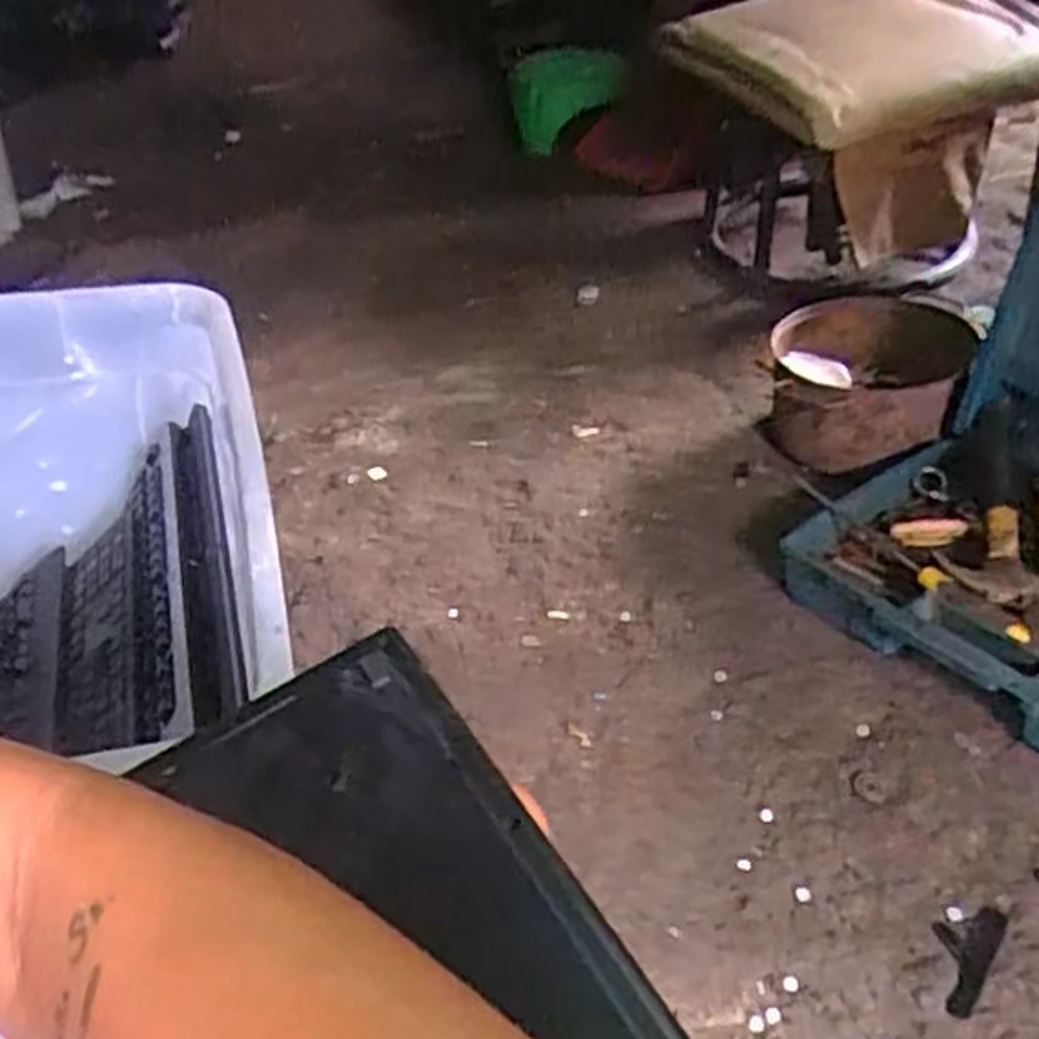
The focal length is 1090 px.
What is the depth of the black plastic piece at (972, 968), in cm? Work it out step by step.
Opposite edges: (971, 915), (971, 1016)
True size ≈ 7.8 cm
Size in the image = 1016 - 915 = 101 px
Distance = focal length · true size / size in the image = 1090 · 7.8 / 101 = 84.2 cm
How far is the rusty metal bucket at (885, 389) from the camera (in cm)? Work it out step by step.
Opposite edges: (768, 338), (982, 338)
True size ≈ 26.3 cm
Size in the image = 982 - 768 = 214 px
Distance = focal length · true size / size in the image = 1090 · 26.3 / 214 = 134.0 cm
